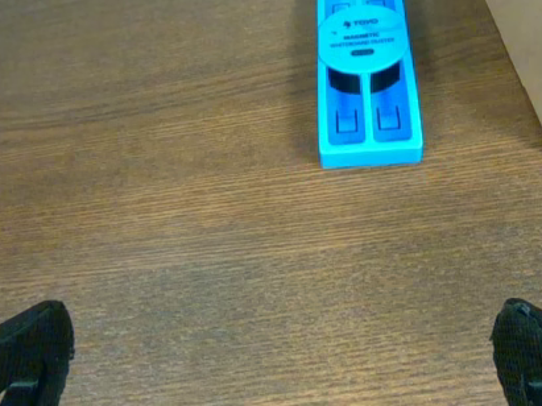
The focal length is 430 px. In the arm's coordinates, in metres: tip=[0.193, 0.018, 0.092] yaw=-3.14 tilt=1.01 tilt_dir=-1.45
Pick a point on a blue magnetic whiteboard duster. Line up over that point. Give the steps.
Blue magnetic whiteboard duster: at (369, 110)
Where the gripper would land: (327, 372)
Offset right in the image ≈ 0.029 m
Offset up in the image ≈ 0.121 m
Image right, in the arm's axes = (cos(yaw), sin(yaw)) = (cos(-3.14), sin(-3.14)) = (-1.000, -0.002)
Image up, in the arm's axes = (-sin(yaw), cos(yaw)) = (0.002, -1.000)
Move = offset right × image right + offset up × image up = 0.029 × (-1.000, -0.002) + 0.121 × (0.002, -1.000) = (-0.029, -0.121) m
New position = tip + move = (0.193, 0.018) + (-0.029, -0.121) = (0.164, -0.103) m
Length of the move = √((-0.029)² + (-0.121)²) = 0.124 m
Lined up already (within 0.02 m)? 0.124 ≥ 0.02, so no
